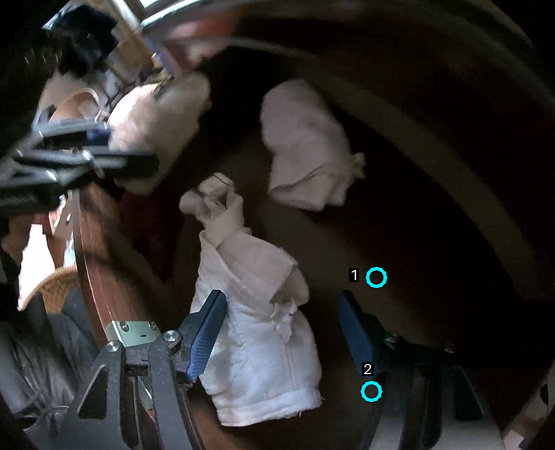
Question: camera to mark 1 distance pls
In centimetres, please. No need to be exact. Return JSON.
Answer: {"estimate_cm": 13}

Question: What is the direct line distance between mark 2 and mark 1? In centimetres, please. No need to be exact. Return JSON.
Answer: {"estimate_cm": 8}

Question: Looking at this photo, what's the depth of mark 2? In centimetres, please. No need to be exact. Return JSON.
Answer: {"estimate_cm": 11}

